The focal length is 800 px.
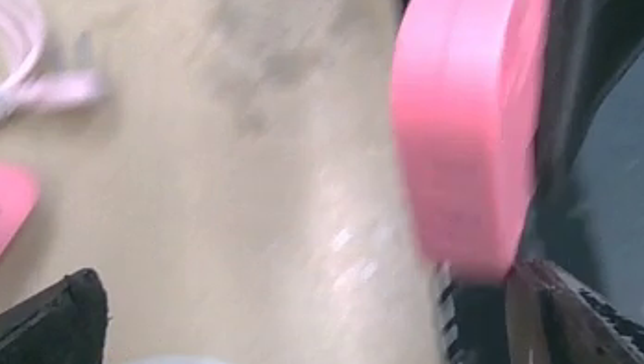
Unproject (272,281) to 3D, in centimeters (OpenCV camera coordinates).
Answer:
(-2.6, 5.5, 44.3)

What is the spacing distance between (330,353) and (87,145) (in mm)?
177

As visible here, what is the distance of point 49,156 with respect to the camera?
44.0cm

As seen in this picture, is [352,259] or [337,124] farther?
[337,124]

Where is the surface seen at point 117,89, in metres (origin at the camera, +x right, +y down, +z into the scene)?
(-0.119, -0.054, 0.470)

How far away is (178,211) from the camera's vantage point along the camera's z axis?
44.6 cm

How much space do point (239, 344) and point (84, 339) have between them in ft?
0.95

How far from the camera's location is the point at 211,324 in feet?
1.39

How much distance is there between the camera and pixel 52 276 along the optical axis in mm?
412

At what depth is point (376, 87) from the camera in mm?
520

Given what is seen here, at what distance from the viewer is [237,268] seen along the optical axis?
1.444 feet

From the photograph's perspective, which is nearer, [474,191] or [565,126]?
[474,191]

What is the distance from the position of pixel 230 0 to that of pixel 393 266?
0.668ft

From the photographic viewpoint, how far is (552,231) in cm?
49.6

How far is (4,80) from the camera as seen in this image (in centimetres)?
45.3

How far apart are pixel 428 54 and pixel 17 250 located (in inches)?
13.67

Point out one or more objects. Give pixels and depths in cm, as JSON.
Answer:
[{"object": "block", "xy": [470, 67], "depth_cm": 11.3}]
